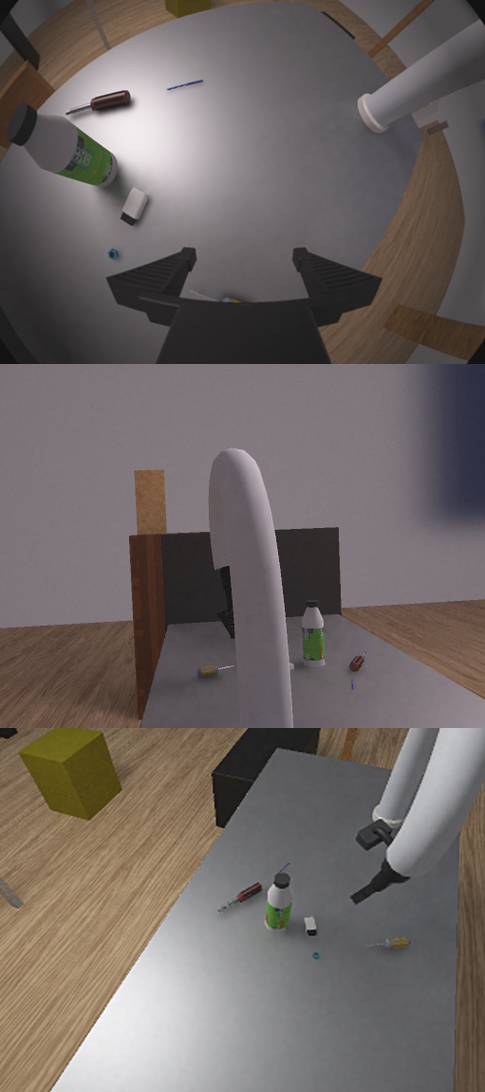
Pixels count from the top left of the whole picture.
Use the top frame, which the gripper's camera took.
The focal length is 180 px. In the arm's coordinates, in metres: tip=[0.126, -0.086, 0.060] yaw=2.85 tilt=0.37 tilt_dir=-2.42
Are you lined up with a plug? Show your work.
Plug: pixel (134, 205)
Where the gripper would land: (228, 237)
Offset right in the picture ≈ -0.116 m
Offset up in the picture ≈ 0.034 m
Picture right, in the arm's axes = (cos(yaw), sin(yaw)) = (cos(2.85), sin(2.85)) = (-0.958, 0.287)
Picture up, in the arm's axes = (-sin(yaw), cos(yaw)) = (-0.287, -0.958)
Move = offset right · picture right + offset up · picture up = -0.116 · (-0.958, 0.287) + 0.034 · (-0.287, -0.958) = (0.101, -0.066) m
Target = tip + move = (0.126, -0.086) + (0.101, -0.066) = (0.227, -0.152) m
Length of the move = √(0.101² + (-0.066)²) = 0.121 m
Lined up (within 0.02 m)? 0.121 ≥ 0.02, so no
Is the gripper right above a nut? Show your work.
Nut: pixel (111, 254)
Where the gripper would land: (228, 237)
Offset right in the picture ≈ -0.155 m
Offset up in the picture ≈ -0.031 m
Picture right, in the arm's axes = (cos(yaw), sin(yaw)) = (cos(2.85), sin(2.85)) = (-0.958, 0.287)
Picture up, in the arm's axes = (-sin(yaw), cos(yaw)) = (-0.287, -0.958)
Move = offset right · picture right + offset up · picture up = -0.155 · (-0.958, 0.287) + (-0.031) · (-0.287, -0.958) = (0.157, -0.015) m
Target = tip + move = (0.126, -0.086) + (0.157, -0.015) = (0.283, -0.101) m
Length of the move = √(0.157² + (-0.015)²) = 0.158 m
Lined up (within 0.02 m)? 0.158 ≥ 0.02, so no
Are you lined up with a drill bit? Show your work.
Drill bit: pixel (186, 84)
Where the gripper would land: (228, 237)
Offset right in the picture ≈ -0.071 m
Offset up in the picture ≈ 0.212 m
Picture right, in the arm's axes = (cos(yaw), sin(yaw)) = (cos(2.85), sin(2.85)) = (-0.958, 0.287)
Picture up, in the arm's axes = (-sin(yaw), cos(yaw)) = (-0.287, -0.958)
Move = offset right · picture right + offset up · picture up = -0.071 · (-0.958, 0.287) + 0.212 · (-0.287, -0.958) = (0.007, -0.223) m
Target = tip + move = (0.126, -0.086) + (0.007, -0.223) = (0.133, -0.309) m
Length of the move = √(0.007² + (-0.223)²) = 0.223 m
Lined up (within 0.02 m)? 0.223 ≥ 0.02, so no
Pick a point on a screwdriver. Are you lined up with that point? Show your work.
Screwdriver: pixel (103, 101)
Where the gripper would land: (228, 237)
Offset right in the picture ≈ -0.190 m
Offset up in the picture ≈ 0.174 m
Picture right, in the arm's axes = (cos(yaw), sin(yaw)) = (cos(2.85), sin(2.85)) = (-0.958, 0.287)
Picture up, in the arm's axes = (-sin(yaw), cos(yaw)) = (-0.287, -0.958)
Move = offset right · picture right + offset up · picture up = -0.190 · (-0.958, 0.287) + 0.174 · (-0.287, -0.958) = (0.132, -0.221) m
Target = tip + move = (0.126, -0.086) + (0.132, -0.221) = (0.258, -0.307) m
Length of the move = √(0.132² + (-0.221)²) = 0.257 m
Lined up (within 0.02 m)? 0.257 ≥ 0.02, so no
